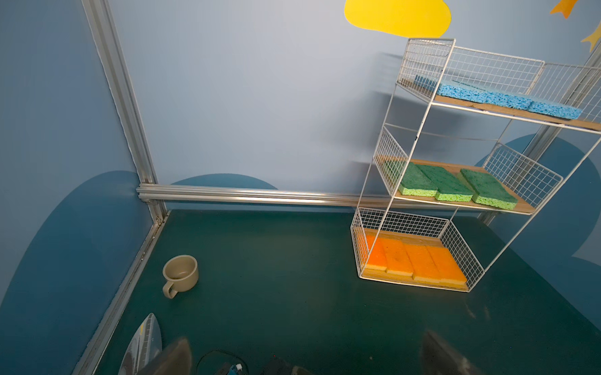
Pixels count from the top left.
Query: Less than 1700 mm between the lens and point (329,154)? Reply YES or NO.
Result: YES
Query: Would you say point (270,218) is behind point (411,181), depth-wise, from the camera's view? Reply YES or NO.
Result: YES
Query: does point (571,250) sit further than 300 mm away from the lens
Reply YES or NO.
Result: YES
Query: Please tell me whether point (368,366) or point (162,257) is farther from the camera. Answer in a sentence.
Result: Between point (368,366) and point (162,257), the more distant from the lens is point (162,257).
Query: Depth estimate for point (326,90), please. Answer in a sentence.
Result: In this image, the depth of point (326,90) is roughly 586 mm.
